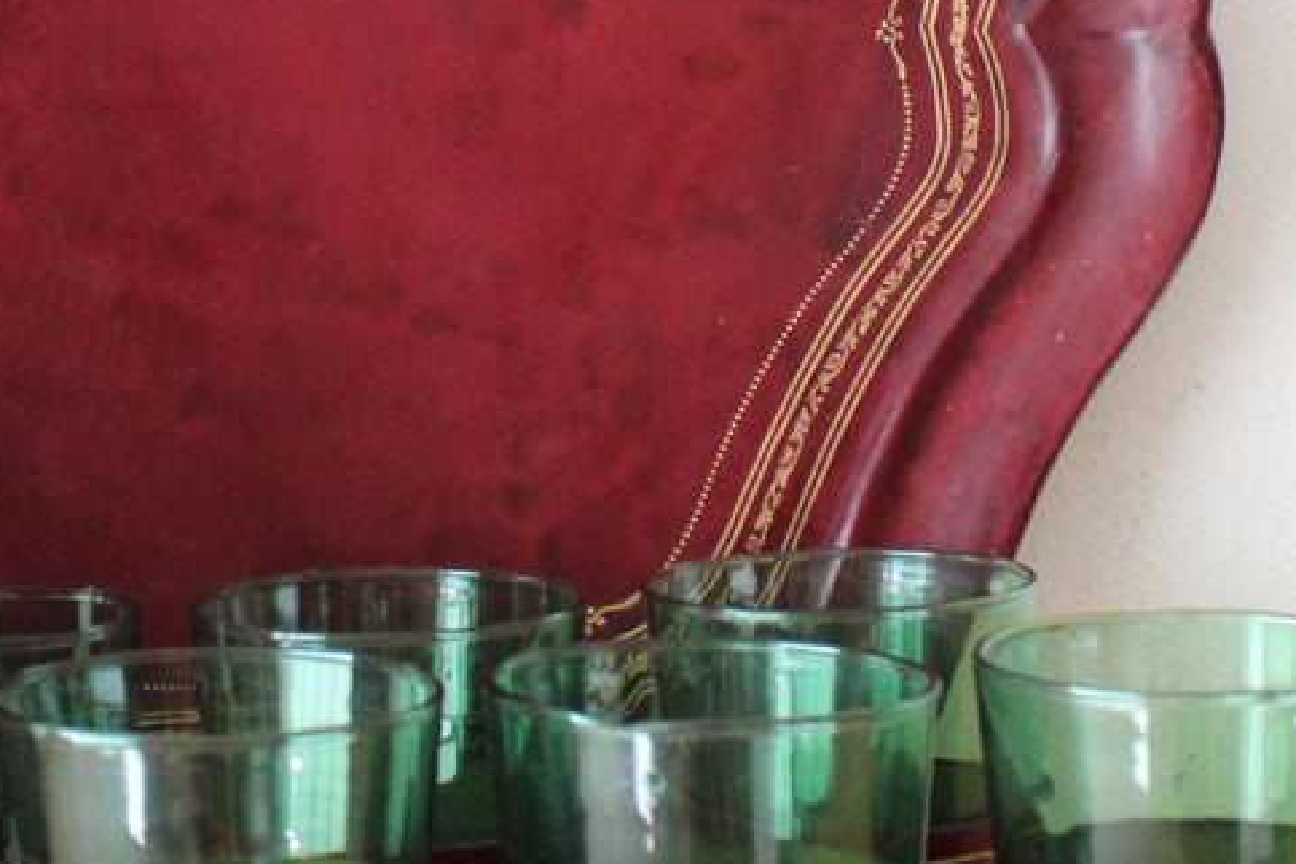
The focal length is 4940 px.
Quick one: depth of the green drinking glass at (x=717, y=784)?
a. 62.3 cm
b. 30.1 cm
a
